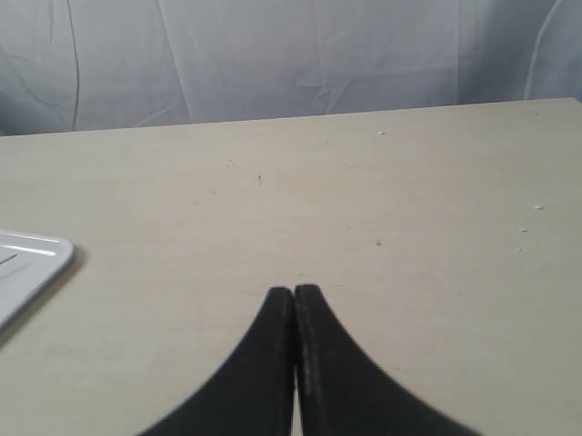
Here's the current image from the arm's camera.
- Estimate, in the real 3D scene, the distance from the spot at [479, 401] to the spot at [298, 276]. Give it in inches.
- 6.5 inches
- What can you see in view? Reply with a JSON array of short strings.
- ["beige tabletop with a few small dark marks", "part of a pale grey tray-like object at the left edge", "grey fabric-like backdrop", "your dark gripper"]
- distance from the tray at [42, 259] to the spot at [416, 99]? Give it in inches.
- 23.2 inches
- What's nearer the camera in this picture, the tray at [42, 259] or the spot at [573, 286]?
- the spot at [573, 286]
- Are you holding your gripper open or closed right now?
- It looks closed.
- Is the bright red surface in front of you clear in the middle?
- The surface is clear in the middle, but it's pale beige rather than bright red.
